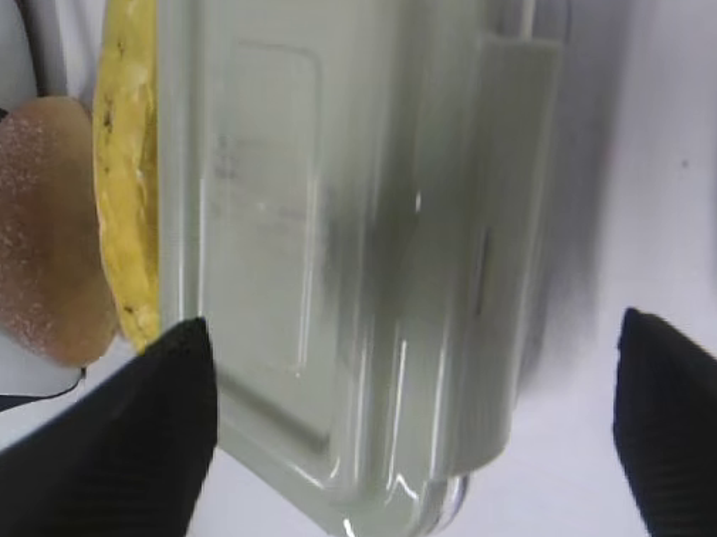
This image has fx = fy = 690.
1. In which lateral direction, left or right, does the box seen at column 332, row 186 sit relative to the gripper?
left
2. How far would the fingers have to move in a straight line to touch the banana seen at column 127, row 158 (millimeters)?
162 millimeters
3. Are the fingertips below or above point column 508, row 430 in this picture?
above
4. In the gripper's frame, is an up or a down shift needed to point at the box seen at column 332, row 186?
up
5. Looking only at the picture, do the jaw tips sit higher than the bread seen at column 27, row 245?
no
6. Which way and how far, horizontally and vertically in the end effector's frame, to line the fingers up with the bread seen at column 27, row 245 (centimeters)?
left 14.9 centimeters, down 5.1 centimeters
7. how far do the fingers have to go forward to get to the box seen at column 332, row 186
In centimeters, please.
3.0 centimeters
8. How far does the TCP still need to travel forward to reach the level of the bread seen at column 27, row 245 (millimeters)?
151 millimeters
